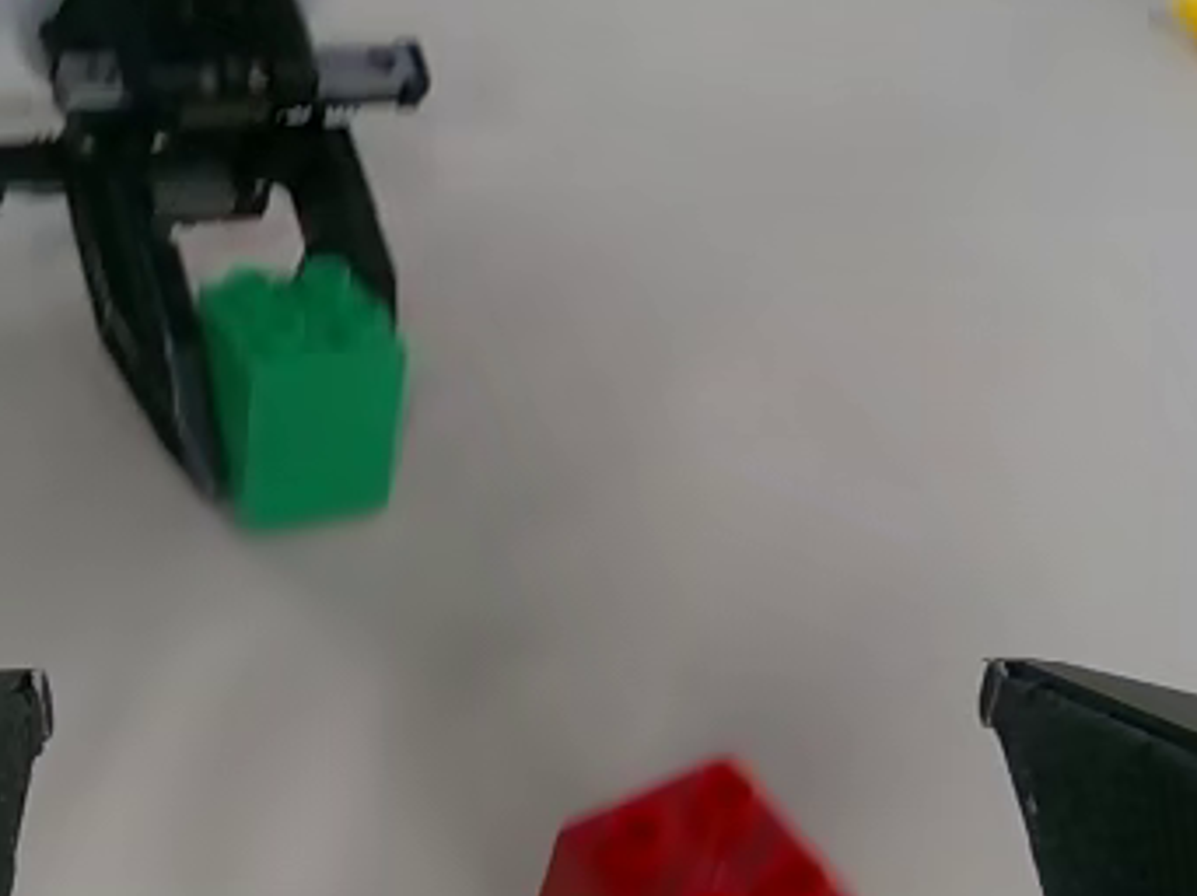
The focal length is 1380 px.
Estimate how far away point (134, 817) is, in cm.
23.4
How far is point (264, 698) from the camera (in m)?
0.254
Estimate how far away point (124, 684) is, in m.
0.255
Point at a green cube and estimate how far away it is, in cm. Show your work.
Location: (306, 351)
Edge pixels: (293, 277), (332, 515)
Size in pixels = sqrt((332 - 293)^2 + (515 - 277)^2) = 241 px
True size: about 4.7 cm
Distance from the camera = focal length * true size / size in pixels = 1380 * 4.7 / 241 = 26.9 cm
